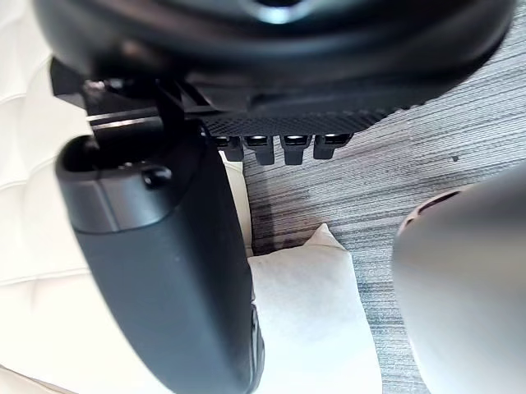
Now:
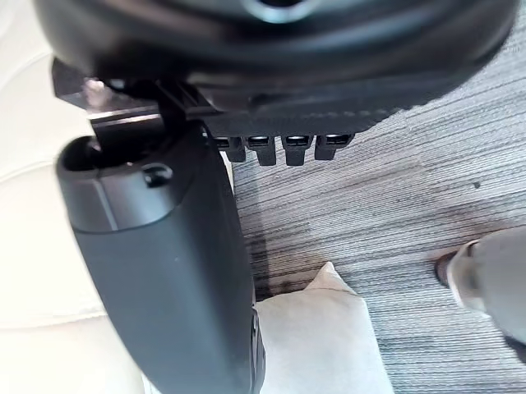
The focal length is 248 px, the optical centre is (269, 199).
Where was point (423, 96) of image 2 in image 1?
on the gripper
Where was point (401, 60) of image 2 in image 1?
on the gripper
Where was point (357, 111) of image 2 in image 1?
on the gripper
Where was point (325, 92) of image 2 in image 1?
on the gripper
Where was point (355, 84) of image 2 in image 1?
on the gripper
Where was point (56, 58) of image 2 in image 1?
on the gripper
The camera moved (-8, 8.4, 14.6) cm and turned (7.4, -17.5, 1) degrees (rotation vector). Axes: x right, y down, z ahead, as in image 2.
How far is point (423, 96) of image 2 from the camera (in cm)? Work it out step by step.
Same point in image 1: it moves with the camera, so can't triangulate
Depth: about 5.5 cm
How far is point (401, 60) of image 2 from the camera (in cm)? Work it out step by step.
Same point in image 1: it moves with the camera, so can't triangulate
Depth: about 4.8 cm
